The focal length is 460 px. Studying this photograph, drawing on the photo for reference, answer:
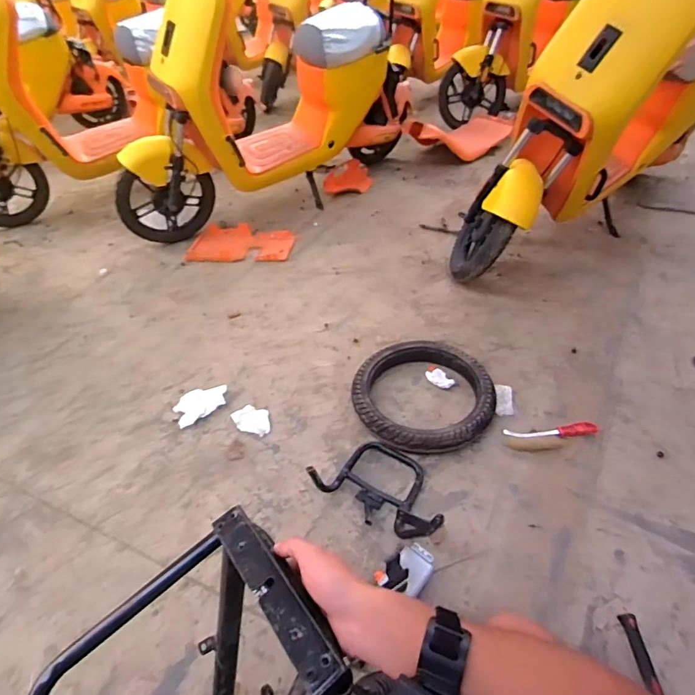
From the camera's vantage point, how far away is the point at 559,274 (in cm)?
157.3

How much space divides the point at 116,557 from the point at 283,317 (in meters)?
0.798

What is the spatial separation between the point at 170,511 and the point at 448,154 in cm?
210.8

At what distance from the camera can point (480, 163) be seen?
7.415ft

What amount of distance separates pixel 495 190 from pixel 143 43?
1.554m

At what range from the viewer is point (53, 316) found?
1.526m

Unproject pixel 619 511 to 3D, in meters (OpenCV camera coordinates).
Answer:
(0.583, 0.350, 0.982)

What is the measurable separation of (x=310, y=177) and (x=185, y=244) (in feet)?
1.949

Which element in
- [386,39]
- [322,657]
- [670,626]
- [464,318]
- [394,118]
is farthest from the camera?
[394,118]

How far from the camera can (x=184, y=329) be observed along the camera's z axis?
57.57 inches

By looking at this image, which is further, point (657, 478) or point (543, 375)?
point (543, 375)

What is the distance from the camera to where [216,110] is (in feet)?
4.901

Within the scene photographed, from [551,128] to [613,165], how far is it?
1.992ft

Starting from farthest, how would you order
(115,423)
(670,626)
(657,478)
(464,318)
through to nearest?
1. (464,318)
2. (115,423)
3. (657,478)
4. (670,626)

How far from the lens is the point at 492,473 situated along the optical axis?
3.476 ft

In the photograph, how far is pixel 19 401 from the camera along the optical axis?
1.247m

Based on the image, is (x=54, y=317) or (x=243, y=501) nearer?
(x=243, y=501)

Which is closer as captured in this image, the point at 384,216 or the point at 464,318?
the point at 464,318

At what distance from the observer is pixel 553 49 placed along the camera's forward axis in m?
1.197

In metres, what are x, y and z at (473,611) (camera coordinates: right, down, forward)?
(0.243, 0.509, 0.884)

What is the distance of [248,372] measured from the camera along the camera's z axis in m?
1.289

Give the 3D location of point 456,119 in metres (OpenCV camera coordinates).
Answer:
(0.591, -1.235, 2.487)

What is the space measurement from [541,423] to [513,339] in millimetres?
294
